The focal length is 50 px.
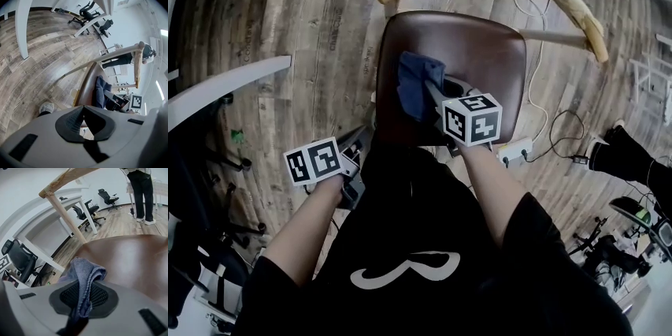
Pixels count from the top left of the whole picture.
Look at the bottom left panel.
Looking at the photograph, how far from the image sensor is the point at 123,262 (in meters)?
0.098

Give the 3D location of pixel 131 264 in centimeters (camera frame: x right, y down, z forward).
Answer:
(9.8, 2.6, 8.7)

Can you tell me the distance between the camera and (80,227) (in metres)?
1.920

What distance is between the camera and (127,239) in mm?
126

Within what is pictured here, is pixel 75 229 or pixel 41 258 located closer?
pixel 75 229

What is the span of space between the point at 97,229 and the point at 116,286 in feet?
4.184

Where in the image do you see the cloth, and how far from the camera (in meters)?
[81, 269], 0.092 meters

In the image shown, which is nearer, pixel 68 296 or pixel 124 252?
pixel 68 296

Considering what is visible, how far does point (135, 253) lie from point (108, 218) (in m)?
1.737

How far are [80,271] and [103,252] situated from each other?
0.091m

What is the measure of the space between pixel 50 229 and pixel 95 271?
158.2 centimetres

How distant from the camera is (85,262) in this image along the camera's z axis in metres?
0.097

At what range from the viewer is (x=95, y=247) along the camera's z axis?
17.5cm

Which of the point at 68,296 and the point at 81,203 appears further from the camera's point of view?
the point at 81,203

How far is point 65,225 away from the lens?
1500 millimetres

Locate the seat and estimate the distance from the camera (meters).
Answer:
(134, 258), 0.089 meters

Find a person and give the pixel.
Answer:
(141, 184)

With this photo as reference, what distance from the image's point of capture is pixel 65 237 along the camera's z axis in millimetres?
1589

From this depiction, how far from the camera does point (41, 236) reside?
110.9 centimetres

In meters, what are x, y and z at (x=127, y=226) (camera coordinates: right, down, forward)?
(0.762, -0.450, 0.735)
